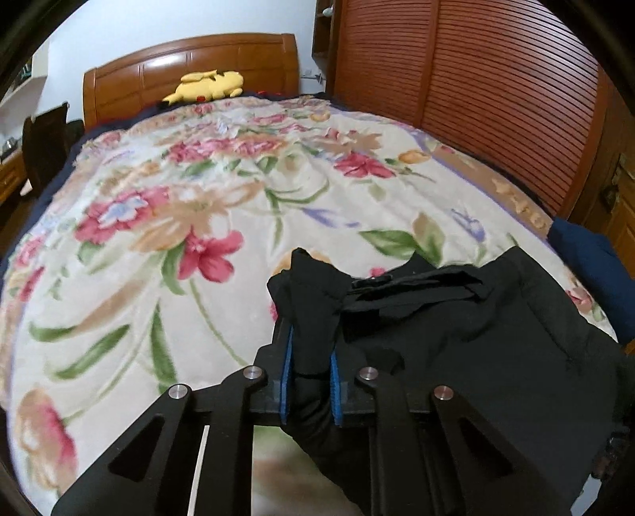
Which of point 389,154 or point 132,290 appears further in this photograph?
point 389,154

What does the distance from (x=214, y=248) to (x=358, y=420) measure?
0.271 m

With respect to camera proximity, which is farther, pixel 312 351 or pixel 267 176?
pixel 267 176

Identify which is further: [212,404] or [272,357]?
[272,357]

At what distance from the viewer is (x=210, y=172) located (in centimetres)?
44.9

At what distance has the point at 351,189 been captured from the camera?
0.406 m

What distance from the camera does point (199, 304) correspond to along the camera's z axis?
229mm

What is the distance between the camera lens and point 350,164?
1.588ft

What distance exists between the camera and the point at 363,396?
71mm

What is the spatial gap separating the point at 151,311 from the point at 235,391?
206 mm

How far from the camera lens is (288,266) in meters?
0.274

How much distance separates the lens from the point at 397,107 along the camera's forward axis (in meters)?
0.846

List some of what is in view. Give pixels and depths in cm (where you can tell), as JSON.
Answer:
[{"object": "bed", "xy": [167, 222], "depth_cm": 31.9}, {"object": "black garment", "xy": [468, 341]}]

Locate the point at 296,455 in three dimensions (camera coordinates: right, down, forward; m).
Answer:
(-0.010, 0.138, 0.139)

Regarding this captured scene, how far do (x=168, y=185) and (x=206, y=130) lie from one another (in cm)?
45.2

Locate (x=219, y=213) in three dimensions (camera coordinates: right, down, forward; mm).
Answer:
(-137, -79, 341)

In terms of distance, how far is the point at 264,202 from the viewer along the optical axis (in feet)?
1.194

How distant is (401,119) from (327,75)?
1.985ft
